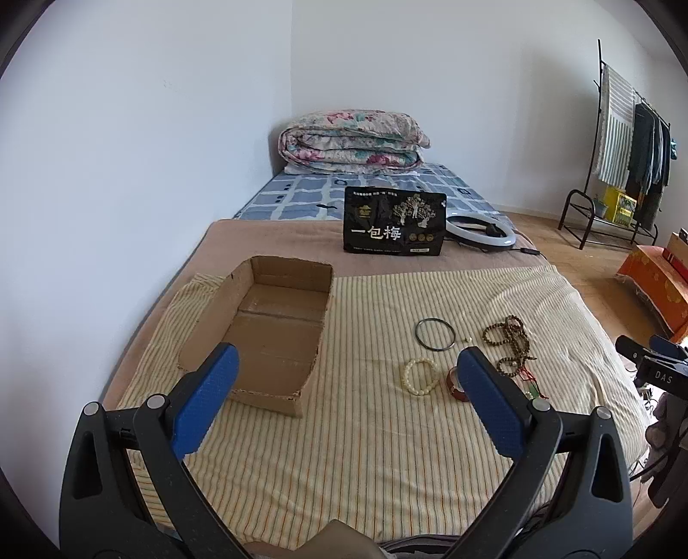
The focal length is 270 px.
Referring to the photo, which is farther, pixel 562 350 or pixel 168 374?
pixel 562 350

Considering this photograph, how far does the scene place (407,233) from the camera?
0.592 metres

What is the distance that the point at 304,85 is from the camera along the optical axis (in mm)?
1392

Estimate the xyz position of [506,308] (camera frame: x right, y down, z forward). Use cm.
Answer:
(31.8, 7.4, 45.2)

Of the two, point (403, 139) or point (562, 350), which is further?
point (403, 139)

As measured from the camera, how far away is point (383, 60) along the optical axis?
1.284 m

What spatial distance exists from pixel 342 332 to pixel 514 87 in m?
2.074

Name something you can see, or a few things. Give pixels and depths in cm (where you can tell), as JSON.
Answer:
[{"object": "brown wooden bead string", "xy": [510, 342]}, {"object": "red bangle", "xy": [455, 382]}, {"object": "empty open cardboard box", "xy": [275, 331], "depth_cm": 40.3}, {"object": "folded floral quilt", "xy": [350, 141], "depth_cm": 118.6}, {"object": "black snack bag", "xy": [394, 220], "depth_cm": 58.5}, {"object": "cream bead bracelet", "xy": [421, 377]}]

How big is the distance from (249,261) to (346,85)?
1.499 meters

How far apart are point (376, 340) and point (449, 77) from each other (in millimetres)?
1790

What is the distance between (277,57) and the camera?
105.0cm

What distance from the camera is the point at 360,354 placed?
14.96 inches

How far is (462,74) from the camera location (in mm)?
1289

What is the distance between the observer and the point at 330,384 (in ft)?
1.108

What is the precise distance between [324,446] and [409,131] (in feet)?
4.137

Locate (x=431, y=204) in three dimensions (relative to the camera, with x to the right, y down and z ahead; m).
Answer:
(0.197, -0.153, 0.571)

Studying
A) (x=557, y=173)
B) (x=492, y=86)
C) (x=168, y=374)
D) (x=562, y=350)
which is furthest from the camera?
(x=557, y=173)

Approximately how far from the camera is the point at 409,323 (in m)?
0.432
